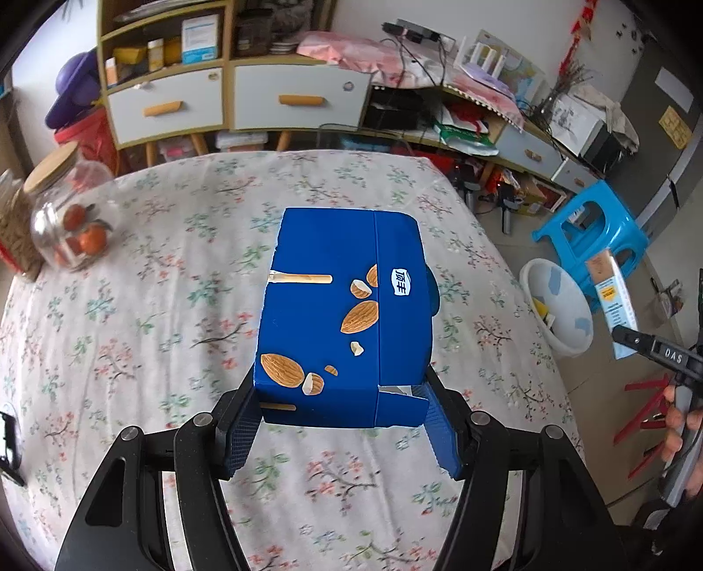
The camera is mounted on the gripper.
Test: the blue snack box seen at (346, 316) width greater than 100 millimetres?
No.

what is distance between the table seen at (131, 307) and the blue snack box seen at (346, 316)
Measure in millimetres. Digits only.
226

